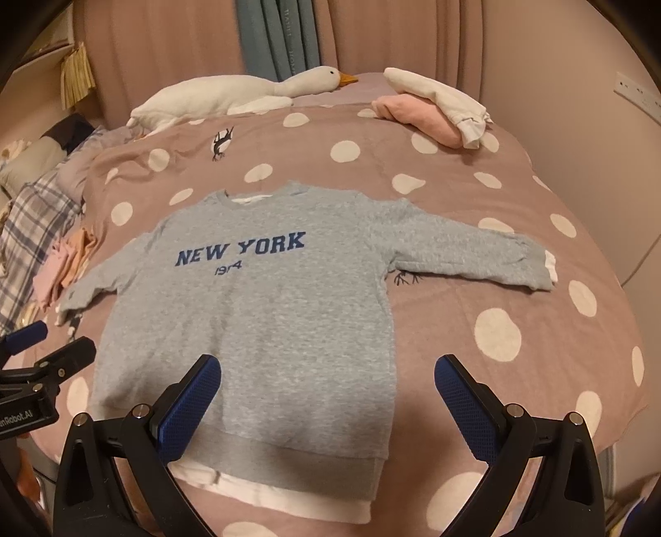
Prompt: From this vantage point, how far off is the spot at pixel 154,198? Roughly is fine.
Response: 0.51 m

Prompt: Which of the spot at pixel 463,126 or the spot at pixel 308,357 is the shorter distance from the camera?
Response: the spot at pixel 308,357

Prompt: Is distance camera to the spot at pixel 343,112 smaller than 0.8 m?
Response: yes

